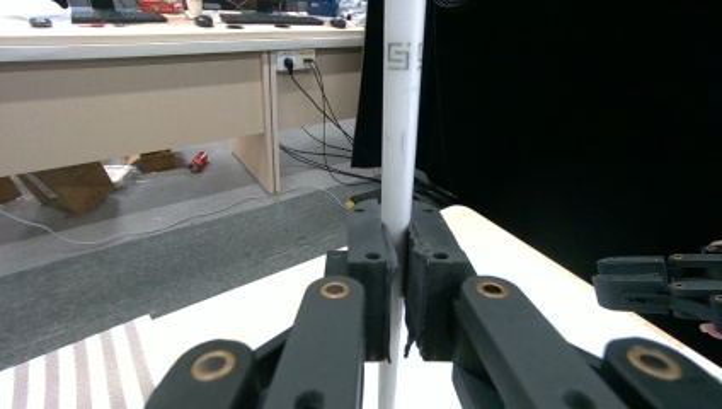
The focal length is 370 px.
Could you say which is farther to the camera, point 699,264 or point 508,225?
point 508,225

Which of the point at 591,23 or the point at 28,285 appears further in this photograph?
the point at 28,285

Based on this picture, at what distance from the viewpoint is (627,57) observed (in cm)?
90.2

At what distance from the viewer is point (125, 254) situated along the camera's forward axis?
138.8 cm

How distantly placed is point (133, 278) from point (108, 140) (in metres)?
0.499

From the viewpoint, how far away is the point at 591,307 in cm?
44.4

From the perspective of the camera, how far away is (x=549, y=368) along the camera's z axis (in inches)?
2.01

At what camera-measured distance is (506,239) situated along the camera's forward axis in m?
0.544

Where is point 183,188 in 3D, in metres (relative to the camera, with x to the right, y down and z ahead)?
(-0.873, -0.083, 1.817)

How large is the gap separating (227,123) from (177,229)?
19.26 inches

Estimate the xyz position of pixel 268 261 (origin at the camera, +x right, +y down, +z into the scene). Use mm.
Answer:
(-354, 218, 1427)

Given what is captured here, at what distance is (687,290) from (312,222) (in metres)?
1.508

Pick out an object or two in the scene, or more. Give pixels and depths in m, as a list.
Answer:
- rod (401, 128): 0.083 m

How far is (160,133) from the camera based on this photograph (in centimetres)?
140.1

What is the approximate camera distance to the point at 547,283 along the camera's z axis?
1.546 ft

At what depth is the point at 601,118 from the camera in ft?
3.220

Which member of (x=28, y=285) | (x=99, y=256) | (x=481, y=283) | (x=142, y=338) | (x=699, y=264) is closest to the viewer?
(x=481, y=283)

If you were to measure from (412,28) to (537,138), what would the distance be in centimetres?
121.7
